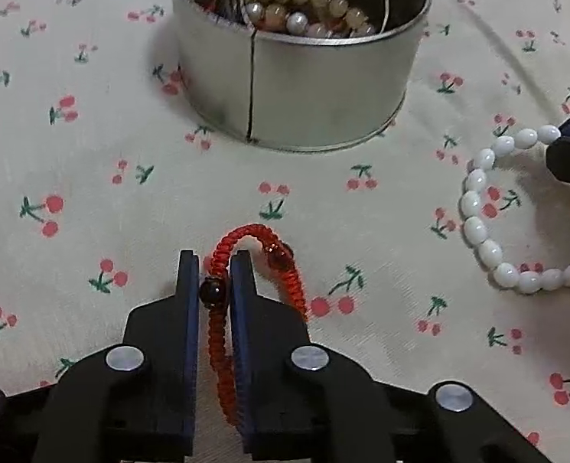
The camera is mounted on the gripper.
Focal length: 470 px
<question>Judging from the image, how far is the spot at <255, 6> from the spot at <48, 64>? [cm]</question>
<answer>That's roughly 8.9 centimetres.</answer>
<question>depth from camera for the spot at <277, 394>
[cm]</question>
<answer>The depth is 8.0 centimetres.</answer>
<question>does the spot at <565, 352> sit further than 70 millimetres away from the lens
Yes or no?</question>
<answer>Yes</answer>
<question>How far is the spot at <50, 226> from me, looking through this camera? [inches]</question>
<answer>I'd estimate 5.6 inches.</answer>
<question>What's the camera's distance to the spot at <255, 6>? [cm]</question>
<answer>Roughly 16.7 centimetres.</answer>
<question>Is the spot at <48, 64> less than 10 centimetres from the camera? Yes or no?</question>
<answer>No</answer>
